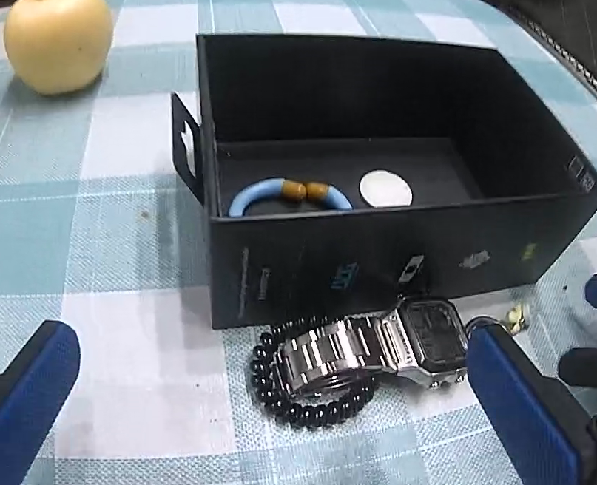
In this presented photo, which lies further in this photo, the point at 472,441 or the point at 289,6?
the point at 289,6

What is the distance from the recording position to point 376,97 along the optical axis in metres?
0.249

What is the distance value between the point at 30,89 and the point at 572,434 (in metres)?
0.344

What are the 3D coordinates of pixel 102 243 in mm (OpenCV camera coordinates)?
(-94, 2, 206)

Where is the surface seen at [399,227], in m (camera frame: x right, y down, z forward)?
(0.035, -0.005, 0.154)

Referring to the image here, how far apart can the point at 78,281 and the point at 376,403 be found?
14.2 centimetres

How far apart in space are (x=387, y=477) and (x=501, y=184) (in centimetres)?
17.0

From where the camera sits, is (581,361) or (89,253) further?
(89,253)

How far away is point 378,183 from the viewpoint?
0.814 ft

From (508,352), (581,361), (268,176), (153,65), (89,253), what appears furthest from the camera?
(153,65)

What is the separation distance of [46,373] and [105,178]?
0.533 ft

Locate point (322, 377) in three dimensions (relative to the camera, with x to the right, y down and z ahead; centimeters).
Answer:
(0.9, 4.9, 15.9)

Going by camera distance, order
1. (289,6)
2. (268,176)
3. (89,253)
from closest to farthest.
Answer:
(89,253) → (268,176) → (289,6)

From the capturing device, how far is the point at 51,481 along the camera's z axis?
13.7cm

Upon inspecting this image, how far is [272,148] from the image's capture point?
0.257m

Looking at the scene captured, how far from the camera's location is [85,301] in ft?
0.610

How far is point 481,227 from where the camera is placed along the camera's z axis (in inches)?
6.53

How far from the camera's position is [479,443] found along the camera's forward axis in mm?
171

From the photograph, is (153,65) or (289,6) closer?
(153,65)

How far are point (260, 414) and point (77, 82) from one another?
9.00 inches

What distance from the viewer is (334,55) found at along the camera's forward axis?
220 mm

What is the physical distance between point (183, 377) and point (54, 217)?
0.109 metres

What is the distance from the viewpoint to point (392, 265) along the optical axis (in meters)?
0.174
